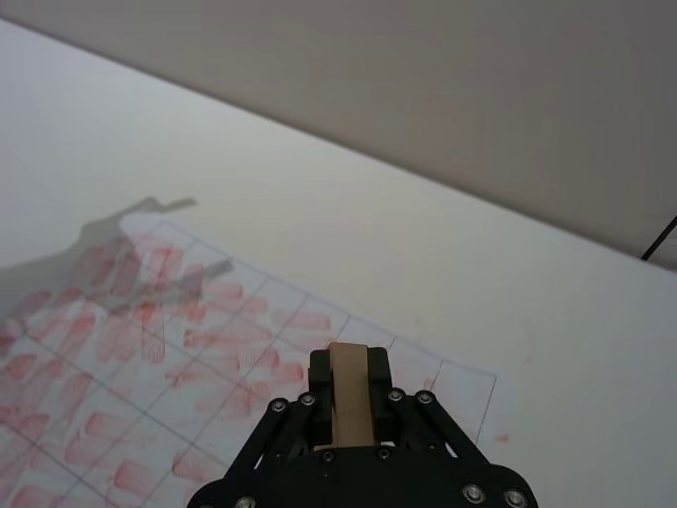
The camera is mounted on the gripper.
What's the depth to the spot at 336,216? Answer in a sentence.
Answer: The spot at 336,216 is at a depth of 0.335 meters.
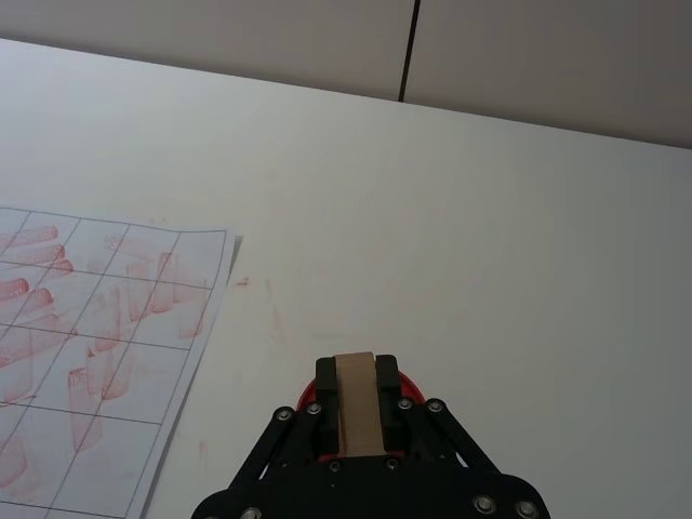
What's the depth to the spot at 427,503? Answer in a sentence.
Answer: The spot at 427,503 is at a depth of 0.096 meters.
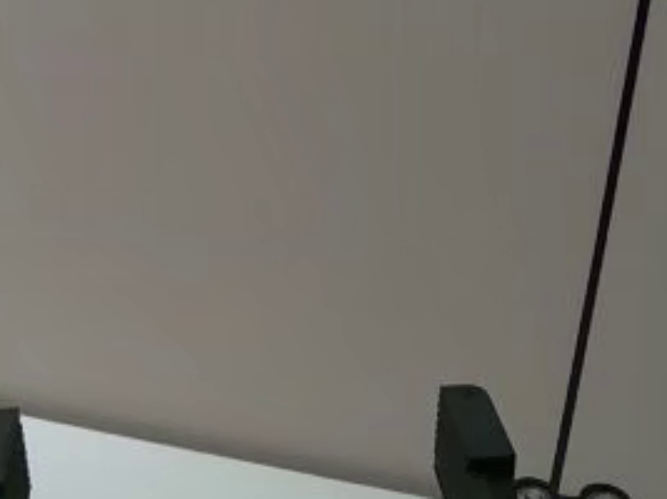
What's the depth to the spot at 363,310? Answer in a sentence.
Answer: The spot at 363,310 is at a depth of 0.469 meters.
